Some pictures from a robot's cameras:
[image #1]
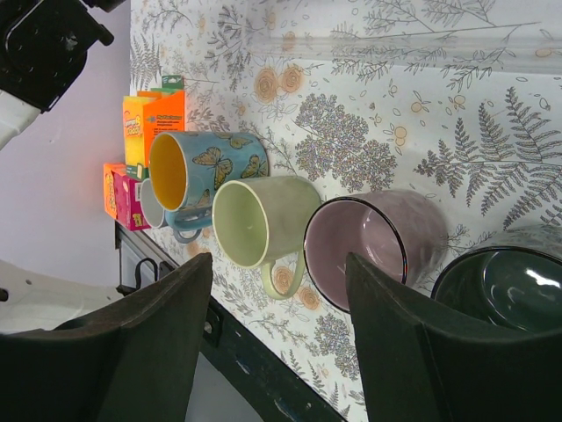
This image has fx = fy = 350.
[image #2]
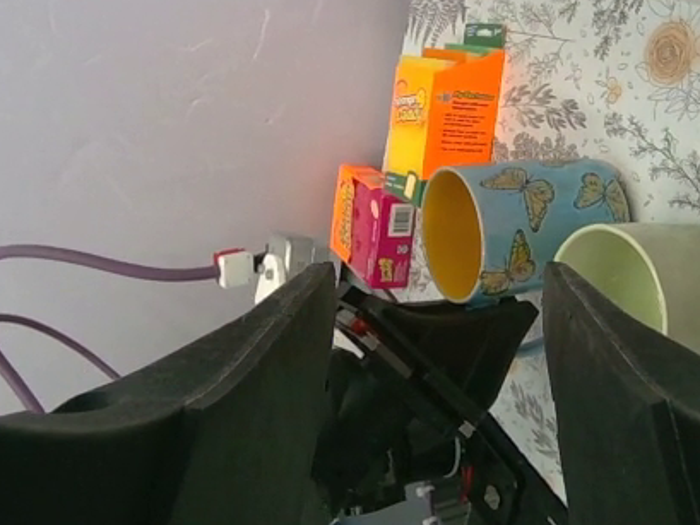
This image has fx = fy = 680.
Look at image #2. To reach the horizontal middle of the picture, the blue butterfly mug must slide left.
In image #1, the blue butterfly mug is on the left.
